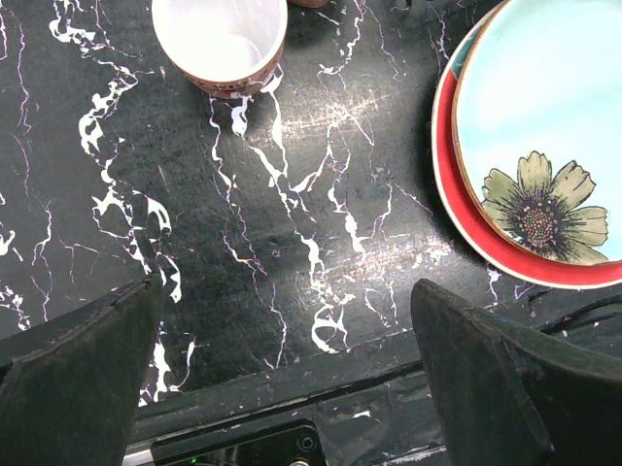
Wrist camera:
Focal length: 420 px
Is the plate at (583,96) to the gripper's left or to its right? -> Right
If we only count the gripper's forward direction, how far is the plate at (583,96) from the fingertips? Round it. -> 18 centimetres
